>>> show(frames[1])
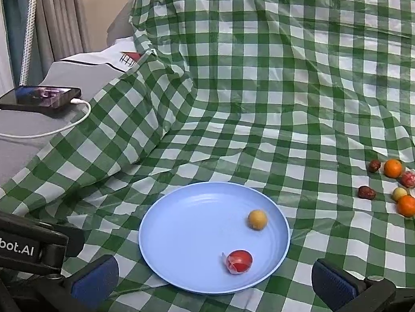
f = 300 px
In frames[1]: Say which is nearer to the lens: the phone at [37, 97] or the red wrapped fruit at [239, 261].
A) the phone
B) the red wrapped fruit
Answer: B
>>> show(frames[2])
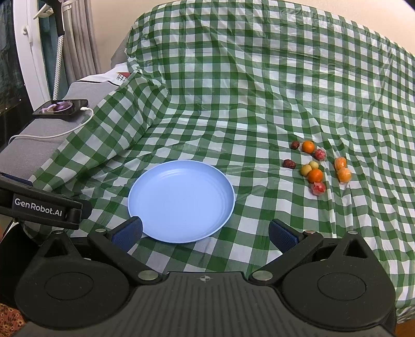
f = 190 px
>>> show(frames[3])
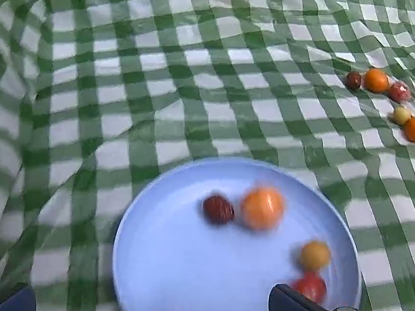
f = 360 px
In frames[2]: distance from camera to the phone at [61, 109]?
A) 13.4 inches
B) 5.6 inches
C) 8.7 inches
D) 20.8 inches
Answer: A
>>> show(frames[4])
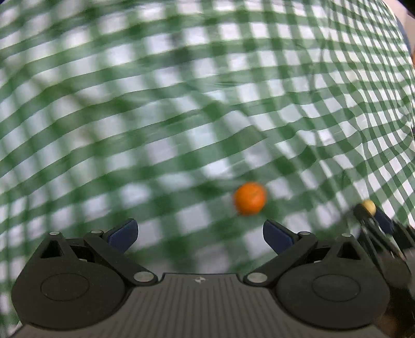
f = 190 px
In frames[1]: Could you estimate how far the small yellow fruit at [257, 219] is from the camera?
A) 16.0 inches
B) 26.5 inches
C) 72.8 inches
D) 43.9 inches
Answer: A
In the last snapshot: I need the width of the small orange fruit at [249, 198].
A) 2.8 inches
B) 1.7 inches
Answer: B
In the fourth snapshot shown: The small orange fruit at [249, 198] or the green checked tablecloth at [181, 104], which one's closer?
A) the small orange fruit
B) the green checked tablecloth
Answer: A
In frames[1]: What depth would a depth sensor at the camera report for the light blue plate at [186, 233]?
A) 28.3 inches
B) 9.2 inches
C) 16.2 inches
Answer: C
